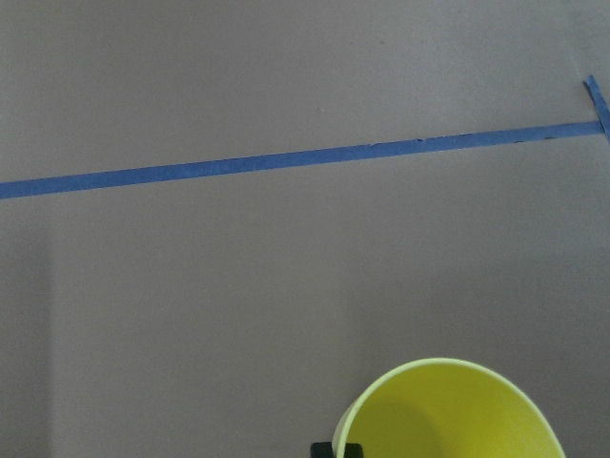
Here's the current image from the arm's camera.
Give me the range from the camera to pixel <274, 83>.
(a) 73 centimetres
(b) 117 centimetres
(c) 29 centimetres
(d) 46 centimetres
c
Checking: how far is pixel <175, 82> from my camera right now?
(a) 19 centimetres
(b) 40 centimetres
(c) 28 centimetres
c
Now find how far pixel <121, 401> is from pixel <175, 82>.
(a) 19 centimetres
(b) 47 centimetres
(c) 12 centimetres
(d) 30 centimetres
a
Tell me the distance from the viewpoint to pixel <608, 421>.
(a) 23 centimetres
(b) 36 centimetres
a
